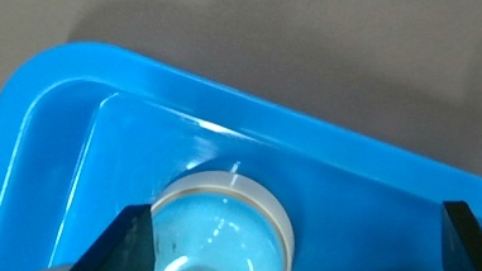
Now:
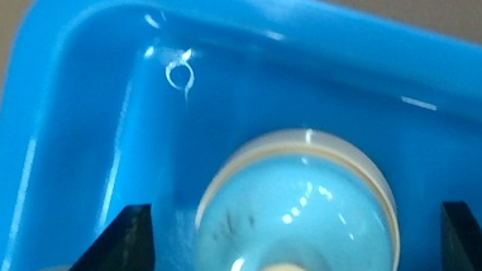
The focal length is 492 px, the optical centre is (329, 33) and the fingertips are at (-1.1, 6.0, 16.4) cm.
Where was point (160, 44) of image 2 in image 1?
[111, 100]
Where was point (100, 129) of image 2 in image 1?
[61, 162]
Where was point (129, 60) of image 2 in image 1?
[87, 112]
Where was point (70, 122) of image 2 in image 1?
[39, 157]
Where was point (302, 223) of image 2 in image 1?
[212, 249]
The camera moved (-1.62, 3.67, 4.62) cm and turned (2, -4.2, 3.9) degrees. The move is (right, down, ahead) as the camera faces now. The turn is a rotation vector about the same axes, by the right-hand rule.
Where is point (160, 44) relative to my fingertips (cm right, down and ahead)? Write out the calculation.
Match in image 1: (111, 100)
Lens distortion: small
With the camera's turn undone = (111, 100) rotated by (-2, 4.2, -3.9) degrees = (157, 129)
Parallax in y = 129 - 44 = 85 px
Pixels from centre = 129 - 33 = 96 px
Depth = (focal length * move down - pixels from centre * move ahead) / parallax = (492 * 3.67 - 96 * 4.62) / 85 = (1805.64 - 443.52) / 85 = 1362.12 / 85 = 16.0 cm
Right of the camera = (x - centre x) * depth / focal length = (160 - 329) * 16.0 / 492 = -5.5 cm
Down from the camera = (y - centre y) * depth / focal length = (44 - 33) * 16.0 / 492 = 0.4 cm
From the fingertips = (right, down, depth) - fingertips = (-5.5, 0.4, 16.0) - (-1.1, 6.0, 16.4) = (-4.4, -5.6, -0.4) cm
If I closed now, would that point be between the fingertips? no
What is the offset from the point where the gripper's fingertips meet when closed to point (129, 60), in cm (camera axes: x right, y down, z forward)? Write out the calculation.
Match in image 1: (87, 112)
Lens distortion: small
With the camera's turn undone = (87, 112) rotated by (-2, 4.2, -3.9) degrees = (135, 142)
Parallax in y = 142 - 60 = 82 px
Pixels from centre = 142 - 33 = 109 px
Depth = (focal length * move down - pixels from centre * move ahead) / parallax = (492 * 3.67 - 109 * 4.62) / 82 = (1805.64 - 503.58) / 82 = 1302.06 / 82 = 15.9 cm
Right of the camera = (x - centre x) * depth / focal length = (129 - 329) * 15.9 / 492 = -6.5 cm
Down from the camera = (y - centre y) * depth / focal length = (60 - 33) * 15.9 / 492 = 0.9 cm
From the fingertips = (right, down, depth) - fingertips = (-6.5, 0.9, 15.9) - (-1.1, 6.0, 16.4) = (-5.4, -5.1, -0.5) cm
If I closed now, would that point be between the fingertips? no
